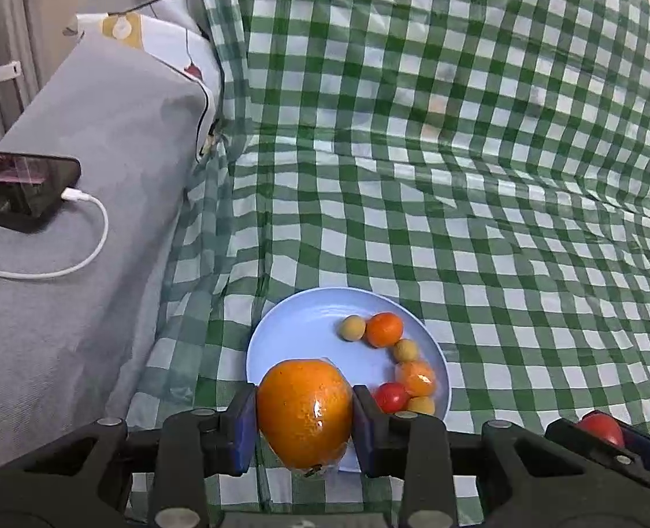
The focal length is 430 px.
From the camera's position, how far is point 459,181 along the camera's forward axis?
0.661m

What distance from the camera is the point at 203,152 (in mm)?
574

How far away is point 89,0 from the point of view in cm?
50.1

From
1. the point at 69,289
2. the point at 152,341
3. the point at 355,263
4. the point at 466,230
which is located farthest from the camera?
the point at 466,230

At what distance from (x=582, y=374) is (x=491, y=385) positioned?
0.147m

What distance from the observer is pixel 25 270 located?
0.245 m

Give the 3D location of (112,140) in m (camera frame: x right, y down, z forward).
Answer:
(-0.200, -0.121, 0.363)

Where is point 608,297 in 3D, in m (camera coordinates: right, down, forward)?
(0.441, 0.044, 0.561)

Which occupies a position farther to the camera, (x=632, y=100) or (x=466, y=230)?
(x=632, y=100)

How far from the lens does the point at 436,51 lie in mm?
619

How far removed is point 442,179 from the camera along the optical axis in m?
0.658

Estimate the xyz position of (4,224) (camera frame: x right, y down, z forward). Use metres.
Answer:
(-0.236, -0.034, 0.254)

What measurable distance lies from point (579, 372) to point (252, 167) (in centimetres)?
52.4

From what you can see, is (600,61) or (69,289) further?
(600,61)

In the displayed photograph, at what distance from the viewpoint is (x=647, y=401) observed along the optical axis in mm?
430

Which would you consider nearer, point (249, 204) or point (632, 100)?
point (249, 204)

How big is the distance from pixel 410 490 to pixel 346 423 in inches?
2.48

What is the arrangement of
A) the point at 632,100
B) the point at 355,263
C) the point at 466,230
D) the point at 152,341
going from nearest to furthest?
1. the point at 152,341
2. the point at 355,263
3. the point at 466,230
4. the point at 632,100

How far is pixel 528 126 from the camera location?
2.293 feet

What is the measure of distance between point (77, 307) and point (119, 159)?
158mm

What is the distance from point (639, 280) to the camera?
59.9cm

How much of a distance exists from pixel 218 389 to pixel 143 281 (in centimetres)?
13.0

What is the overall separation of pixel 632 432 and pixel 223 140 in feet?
2.006
